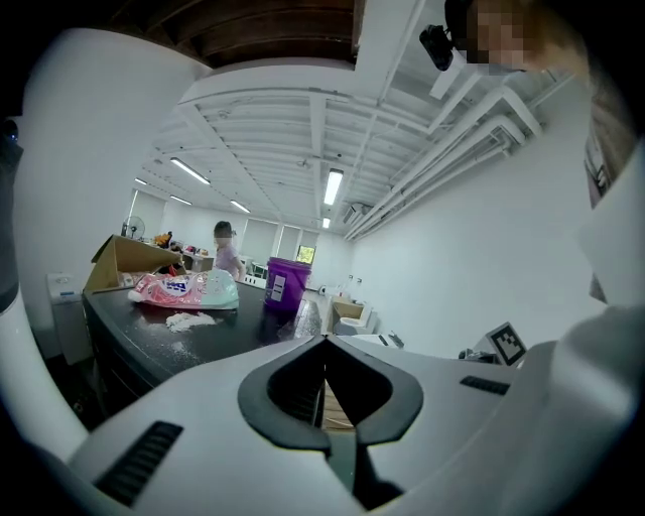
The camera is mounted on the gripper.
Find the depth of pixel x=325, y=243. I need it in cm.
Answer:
453 centimetres
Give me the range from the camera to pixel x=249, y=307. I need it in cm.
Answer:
43 centimetres
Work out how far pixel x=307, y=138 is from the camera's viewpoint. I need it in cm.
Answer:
172 centimetres
